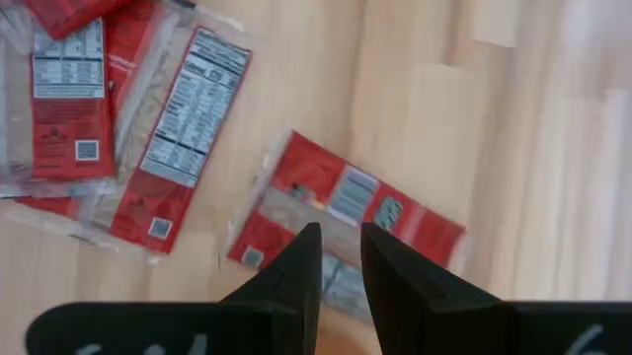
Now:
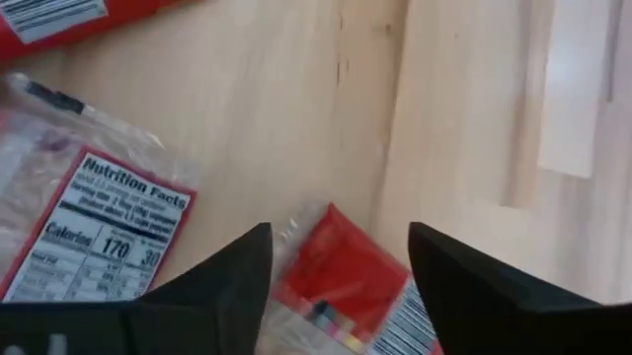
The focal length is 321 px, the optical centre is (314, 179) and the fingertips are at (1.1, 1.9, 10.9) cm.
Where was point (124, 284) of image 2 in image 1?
[221, 95]
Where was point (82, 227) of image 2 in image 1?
[200, 64]
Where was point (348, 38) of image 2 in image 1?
out of view
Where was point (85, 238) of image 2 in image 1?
[201, 69]
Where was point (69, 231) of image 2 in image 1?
[194, 65]
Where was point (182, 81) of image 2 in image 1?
out of view
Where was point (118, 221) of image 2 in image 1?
[216, 62]
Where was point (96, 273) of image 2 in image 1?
[207, 87]
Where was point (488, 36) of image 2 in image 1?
out of view
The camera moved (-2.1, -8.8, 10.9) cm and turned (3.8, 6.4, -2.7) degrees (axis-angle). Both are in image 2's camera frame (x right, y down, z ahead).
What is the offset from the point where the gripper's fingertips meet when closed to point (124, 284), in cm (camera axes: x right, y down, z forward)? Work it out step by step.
In image 1: (221, 95)
Lens distortion: small
Corrected for the turn = (221, 95) rotated by (-3.8, -6.4, 2.7) degrees = (186, 109)
Shift in y = 109 − 284 = -175 px
Pixels from centre = 109 − 179 = -70 px
Depth = (focal length × move down − pixels from centre × move ahead) / shift = (321 × (-8.8) − (-70) × 10.9) / (-175) = (-2824.8 − (-763)) / (-175) = -2061.8 / (-175) = 11.8 cm
Right of the camera = (x − centre x) × depth / focal length = (124 − 314) × 11.8 / 321 = -7.0 cm
Down from the camera = (y − centre y) × depth / focal length = (284 − 179) × 11.8 / 321 = 3.9 cm
Offset = (right, down, depth) − fingertips = (-7.0, 3.9, 11.8) − (1.1, 1.9, 10.9) = (-8.1, 2.0, 0.9) cm
Between the fingers? no
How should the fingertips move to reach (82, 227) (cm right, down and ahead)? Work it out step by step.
In image 1: (200, 64)
Lens distortion: small
Corrected for the turn = (200, 64) rotated by (-3.8, -6.4, 2.7) degrees = (166, 77)
Shift in y = 77 − 227 = -150 px
Pixels from centre = 77 − 179 = -102 px
Depth = (focal length × move down − pixels from centre × move ahead) / shift = (321 × (-8.8) − (-102) × 10.9) / (-150) = (-2824.8 − (-1111.8)) / (-150) = -1713 / (-150) = 11.4 cm
Right of the camera = (x − centre x) × depth / focal length = (82 − 314) × 11.4 / 321 = -8.2 cm
Down from the camera = (y − centre y) × depth / focal length = (227 − 179) × 11.4 / 321 = 1.7 cm
Offset = (right, down, depth) − fingertips = (-8.2, 1.7, 11.4) − (1.1, 1.9, 10.9) = (-9.3, -0.2, 0.5) cm
Between the fingers? no
